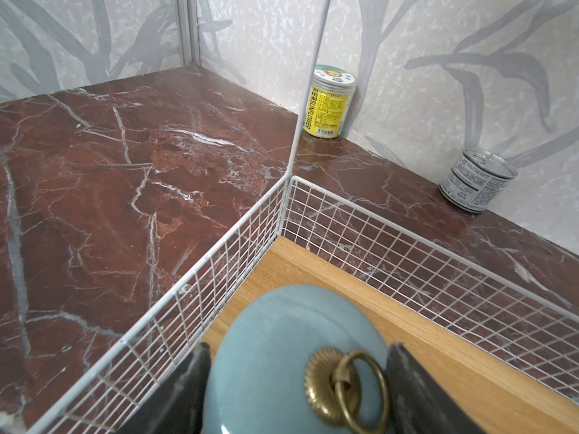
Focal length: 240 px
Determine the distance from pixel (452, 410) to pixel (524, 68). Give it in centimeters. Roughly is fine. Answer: 43 cm
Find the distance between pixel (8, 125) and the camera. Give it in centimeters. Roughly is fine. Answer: 31 cm
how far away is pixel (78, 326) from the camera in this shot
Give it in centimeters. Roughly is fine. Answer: 18 cm
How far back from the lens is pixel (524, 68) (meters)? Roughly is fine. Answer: 0.31 m
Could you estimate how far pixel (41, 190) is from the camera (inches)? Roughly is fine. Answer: 10 in
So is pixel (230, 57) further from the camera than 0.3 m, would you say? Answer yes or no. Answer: yes
